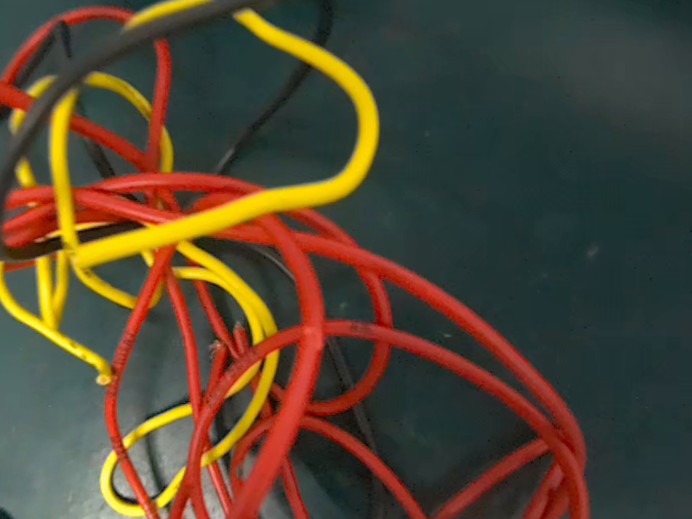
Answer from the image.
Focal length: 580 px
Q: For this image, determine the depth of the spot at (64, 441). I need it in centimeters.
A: Around 15.7 centimeters.
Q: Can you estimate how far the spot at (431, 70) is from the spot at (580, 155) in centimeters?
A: Around 4.1 centimeters.
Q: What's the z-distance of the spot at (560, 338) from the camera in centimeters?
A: Around 16.0 centimeters.
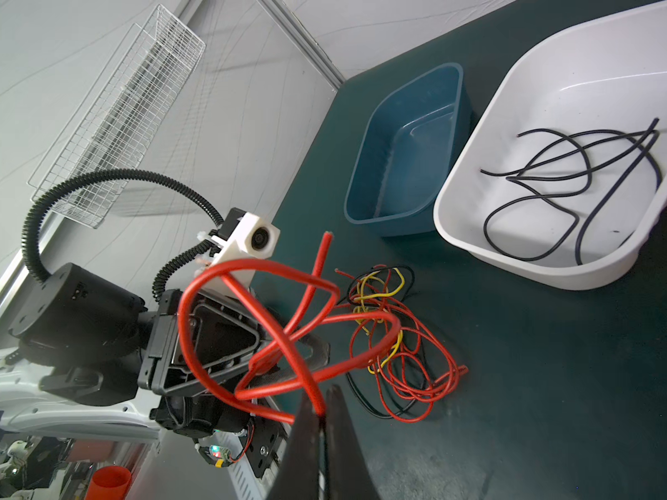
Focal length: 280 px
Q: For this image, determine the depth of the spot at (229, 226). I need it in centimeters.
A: Around 24.8 centimeters.
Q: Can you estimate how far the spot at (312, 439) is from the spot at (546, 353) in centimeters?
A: Around 26.5 centimeters.
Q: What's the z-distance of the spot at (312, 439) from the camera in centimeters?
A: Around 7.1 centimeters.
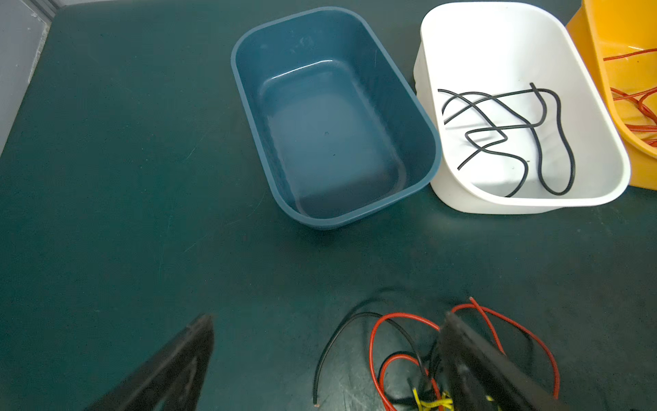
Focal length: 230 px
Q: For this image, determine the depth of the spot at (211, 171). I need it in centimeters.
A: Around 28.5 centimeters.
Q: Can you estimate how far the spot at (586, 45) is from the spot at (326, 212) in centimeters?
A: Around 34.8 centimeters.
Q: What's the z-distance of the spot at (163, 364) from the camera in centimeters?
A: Around 6.8 centimeters.
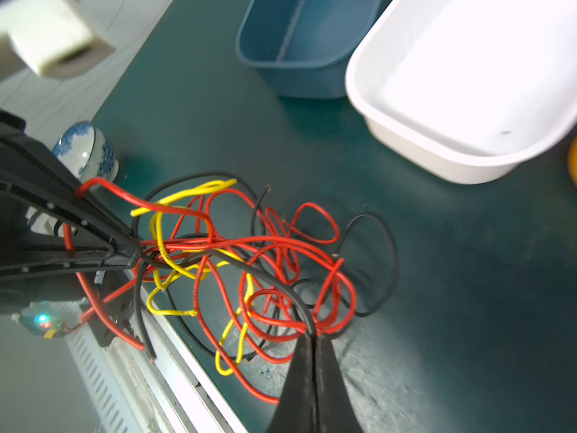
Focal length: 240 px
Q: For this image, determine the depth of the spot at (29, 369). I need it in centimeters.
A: Around 40.0 centimeters.
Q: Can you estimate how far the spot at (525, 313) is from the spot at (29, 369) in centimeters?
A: Around 60.9 centimeters.
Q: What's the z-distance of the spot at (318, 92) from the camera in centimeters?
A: Around 27.0 centimeters.
